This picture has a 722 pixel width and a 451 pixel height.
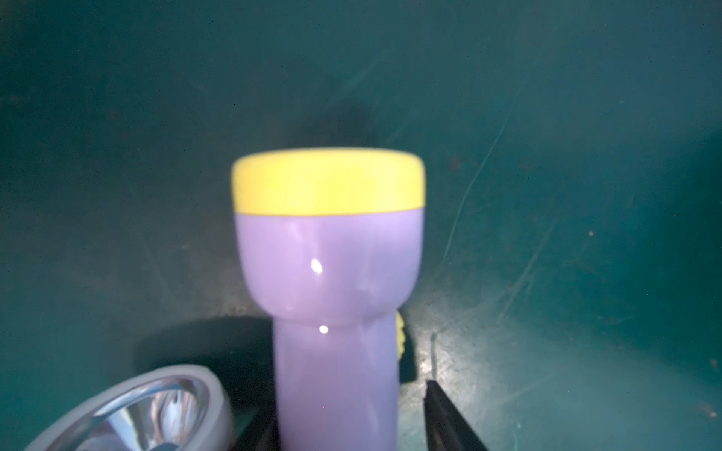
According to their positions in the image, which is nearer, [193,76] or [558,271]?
[193,76]

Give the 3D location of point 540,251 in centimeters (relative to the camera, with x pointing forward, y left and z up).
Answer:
(9.6, -7.0, -0.6)

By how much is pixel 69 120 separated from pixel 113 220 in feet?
0.099

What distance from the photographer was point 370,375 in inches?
2.58

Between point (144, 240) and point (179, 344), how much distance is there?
3.7cm

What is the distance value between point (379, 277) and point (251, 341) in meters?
0.061

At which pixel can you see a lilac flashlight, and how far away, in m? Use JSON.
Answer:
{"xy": [332, 273], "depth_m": 0.058}

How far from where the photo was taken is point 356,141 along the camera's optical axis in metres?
0.085

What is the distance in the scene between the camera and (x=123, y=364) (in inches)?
3.58

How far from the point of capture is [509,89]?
0.086 meters

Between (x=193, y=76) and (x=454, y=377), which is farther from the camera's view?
(x=454, y=377)

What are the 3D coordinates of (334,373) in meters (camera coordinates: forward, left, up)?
(0.063, 0.006, -0.033)

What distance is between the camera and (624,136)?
0.300 ft

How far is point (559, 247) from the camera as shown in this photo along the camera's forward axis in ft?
0.317

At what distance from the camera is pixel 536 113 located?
88 mm

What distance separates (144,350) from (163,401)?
19 millimetres

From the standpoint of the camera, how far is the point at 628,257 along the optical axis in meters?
0.100
